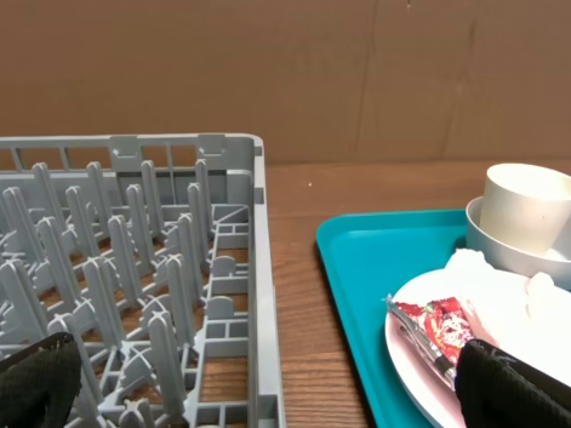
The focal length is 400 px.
### Okay, the spot at column 155, row 38 versus the spot at column 427, row 395: which one's closer to the camera?
(a) the spot at column 427, row 395
(b) the spot at column 155, row 38
a

### distance from camera to the spot at column 361, row 56?
(a) 56.1 centimeters
(b) 36.5 centimeters
a

### Between the spot at column 405, row 81 and the spot at column 489, row 294, how far is it?
(a) 35.8 centimeters
(b) 74.9 centimeters
(c) 328.1 centimeters
(d) 156.7 centimeters
a

### From this vantage point, how far off is the spot at column 489, row 294?
(a) 20.4 centimeters
(b) 34.3 centimeters
(c) 12.1 centimeters
b

### More than 100 centimeters between the camera and the spot at column 297, row 148?
(a) No
(b) Yes
a

### What distance is the spot at column 405, row 81 from the camera at?
(a) 58.5 centimeters
(b) 41.7 centimeters
a

### What's the camera's distance to the spot at column 92, row 57?
(a) 53.0 centimeters
(b) 254.4 centimeters
(c) 557.2 centimeters
(d) 116.1 centimeters
a

### Distance, the spot at column 92, row 57 to the spot at column 361, row 56?
(a) 21.7 centimeters
(b) 37.5 centimeters
b

